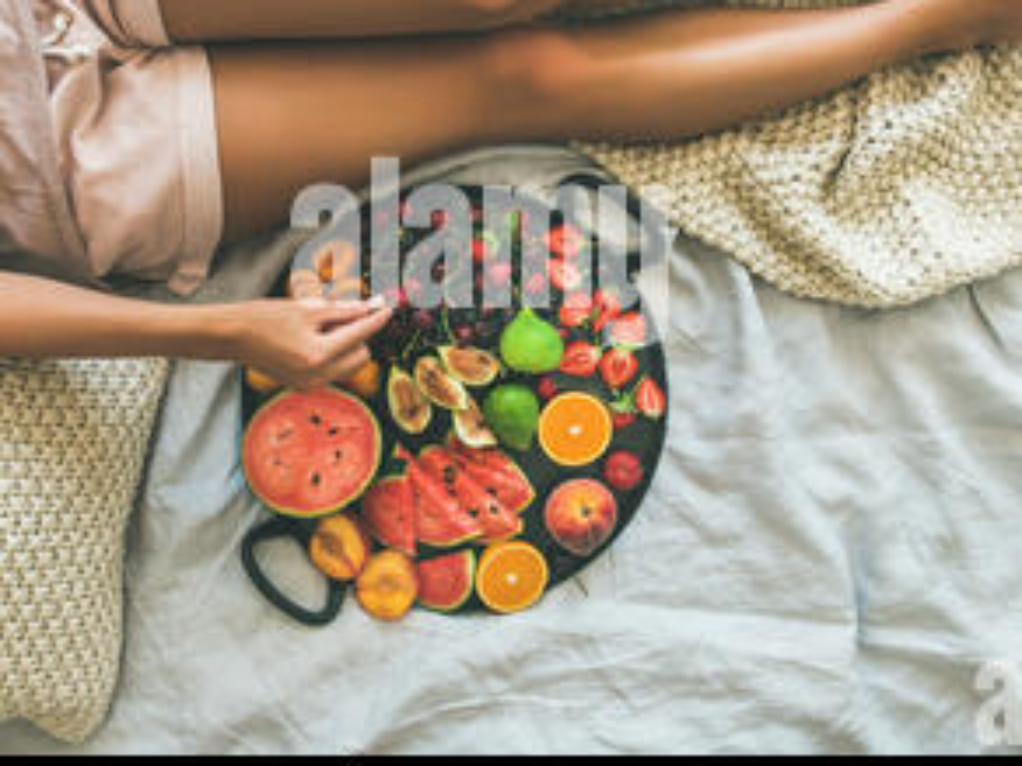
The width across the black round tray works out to 361 millimeters.
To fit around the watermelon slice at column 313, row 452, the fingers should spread 119 millimeters.
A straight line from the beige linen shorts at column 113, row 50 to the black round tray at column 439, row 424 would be 404 millimeters long.
